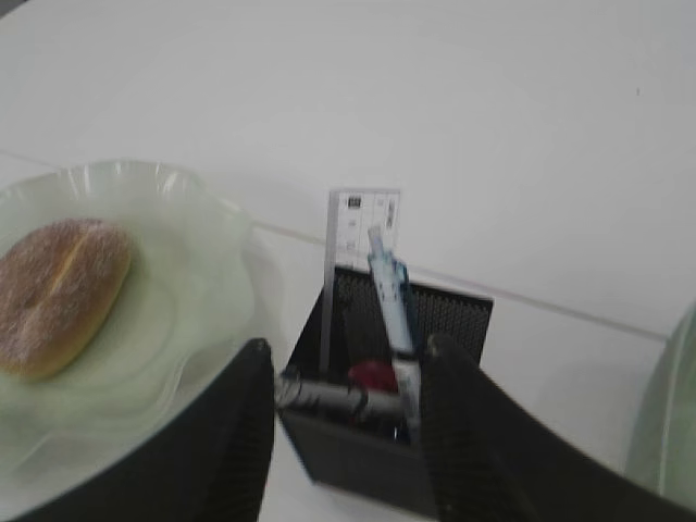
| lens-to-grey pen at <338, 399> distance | 0.207 m |
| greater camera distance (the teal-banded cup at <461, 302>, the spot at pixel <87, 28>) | not in this picture |
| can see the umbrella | 0 |
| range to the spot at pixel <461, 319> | 0.233 m |
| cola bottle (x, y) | no cola bottle in this image |
